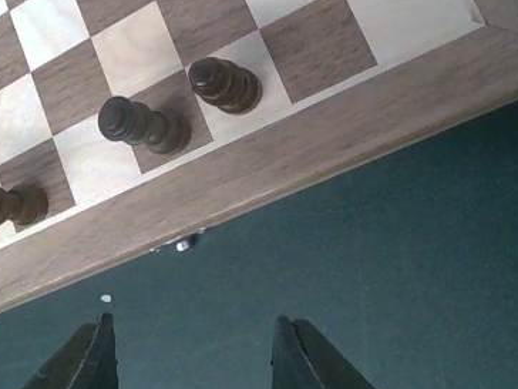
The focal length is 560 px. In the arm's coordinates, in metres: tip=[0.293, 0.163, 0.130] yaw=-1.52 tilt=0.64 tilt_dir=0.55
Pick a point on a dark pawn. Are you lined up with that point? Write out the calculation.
Dark pawn: at (128, 121)
Spot straight below the gripper: (302, 274)
Gap right in the image ≈ -0.039 m
Gap up in the image ≈ 0.050 m
Image right, in the arm's axes = (cos(yaw), sin(yaw)) = (cos(-1.52), sin(-1.52)) = (0.051, -0.999)
Image up, in the arm's axes = (-sin(yaw), cos(yaw)) = (0.999, 0.051)
Move = gap right × image right + gap up × image up = -0.039 × (0.051, -0.999) + 0.050 × (0.999, 0.051) = (0.048, 0.042) m
Target = tip + move = (0.293, 0.163) + (0.048, 0.042) = (0.341, 0.205) m
Length of the move = √(0.048² + 0.042²) = 0.064 m
Lined up (within 0.02 m)? 0.064 ≥ 0.02, so no
